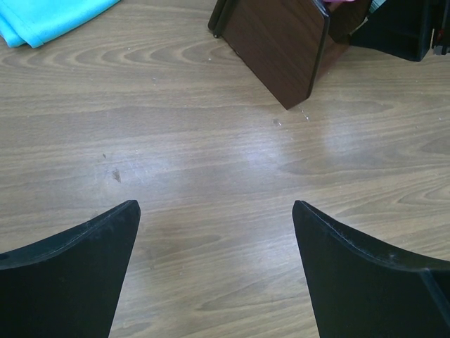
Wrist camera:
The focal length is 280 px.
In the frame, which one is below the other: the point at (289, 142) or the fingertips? The fingertips
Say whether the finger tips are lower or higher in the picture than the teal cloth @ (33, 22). Lower
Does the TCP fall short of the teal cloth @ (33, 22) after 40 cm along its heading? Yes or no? No
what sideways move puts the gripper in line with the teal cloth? 18.3 cm to the left
